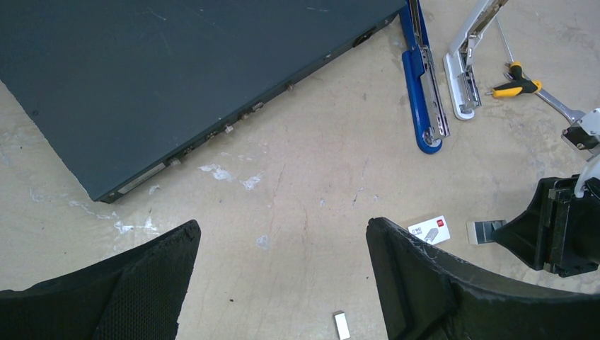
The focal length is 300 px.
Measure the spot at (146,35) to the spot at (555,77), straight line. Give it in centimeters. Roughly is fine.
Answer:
62 centimeters or so.
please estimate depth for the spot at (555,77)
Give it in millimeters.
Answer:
It's roughly 506 millimeters from the lens.
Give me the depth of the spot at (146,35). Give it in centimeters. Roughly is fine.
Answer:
Somewhere near 32 centimeters.
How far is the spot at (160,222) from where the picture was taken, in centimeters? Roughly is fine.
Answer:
I'd say 32 centimeters.
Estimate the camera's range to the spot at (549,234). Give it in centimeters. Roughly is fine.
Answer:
Looks like 31 centimeters.
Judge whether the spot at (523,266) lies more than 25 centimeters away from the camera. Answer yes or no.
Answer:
Yes.
